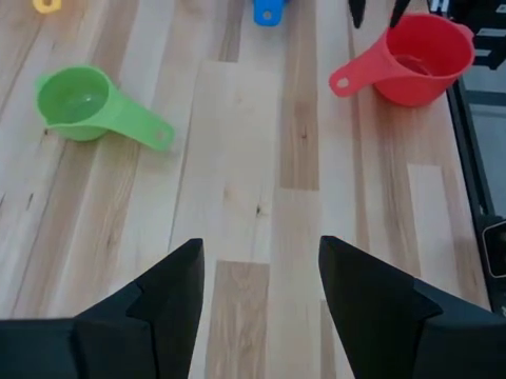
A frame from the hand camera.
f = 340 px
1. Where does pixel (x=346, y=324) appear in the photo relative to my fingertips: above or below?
Below.
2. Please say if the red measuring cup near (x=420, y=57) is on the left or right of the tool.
Right.
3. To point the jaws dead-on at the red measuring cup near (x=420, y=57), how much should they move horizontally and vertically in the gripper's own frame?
0.194 meters right; 0.069 meters up.
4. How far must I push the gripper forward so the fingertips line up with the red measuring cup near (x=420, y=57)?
About 0.297 meters.
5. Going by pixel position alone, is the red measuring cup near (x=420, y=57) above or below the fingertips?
Above.
